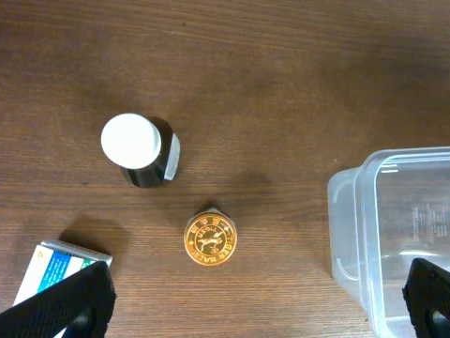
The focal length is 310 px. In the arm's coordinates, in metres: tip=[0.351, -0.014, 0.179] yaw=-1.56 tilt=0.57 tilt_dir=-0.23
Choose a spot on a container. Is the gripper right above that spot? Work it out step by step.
Container: pixel (428, 205)
Spot straight below the gripper: (233, 231)
Gap right in the image ≈ 0.207 m
Gap up in the image ≈ 0.020 m
Image right, in the arm's axes = (cos(yaw), sin(yaw)) = (cos(-1.56), sin(-1.56)) = (0.011, -1.000)
Image up, in the arm's axes = (-sin(yaw), cos(yaw)) = (1.000, 0.011)
Move = gap right · image right + gap up · image up = 0.207 · (0.011, -1.000) + 0.020 · (1.000, 0.011) = (0.022, -0.207) m
Goal = tip + move = (0.351, -0.014) + (0.022, -0.207) = (0.373, -0.221) m
Distance to move = √(0.022² + (-0.207)²) = 0.208 m
Lined up (within 0.02 m)? 0.208 ≥ 0.02, so no
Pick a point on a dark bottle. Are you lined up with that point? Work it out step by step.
Dark bottle: pixel (140, 140)
Spot straight below the gripper: (233, 231)
Gap right in the image ≈ -0.056 m
Gap up in the image ≈ 0.057 m
Image right, in the arm's axes = (cos(yaw), sin(yaw)) = (cos(-1.56), sin(-1.56)) = (0.011, -1.000)
Image up, in the arm's axes = (-sin(yaw), cos(yaw)) = (1.000, 0.011)
Move = gap right · image right + gap up · image up = -0.056 · (0.011, -1.000) + 0.057 · (1.000, 0.011) = (0.056, 0.057) m
Goal = tip + move = (0.351, -0.014) + (0.056, 0.057) = (0.407, 0.043) m
Distance to move = √(0.056² + 0.057²) = 0.080 m
Lined up (within 0.02 m)? 0.080 ≥ 0.02, so no
